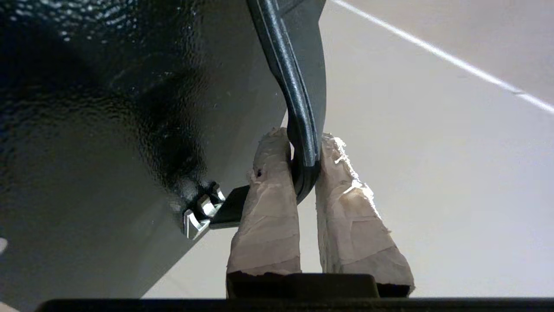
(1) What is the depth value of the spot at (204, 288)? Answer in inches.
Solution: Roughly 17.1 inches from the viewpoint.
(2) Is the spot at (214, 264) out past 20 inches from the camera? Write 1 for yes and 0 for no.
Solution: 0
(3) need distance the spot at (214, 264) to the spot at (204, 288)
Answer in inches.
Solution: Looks like 1.6 inches.
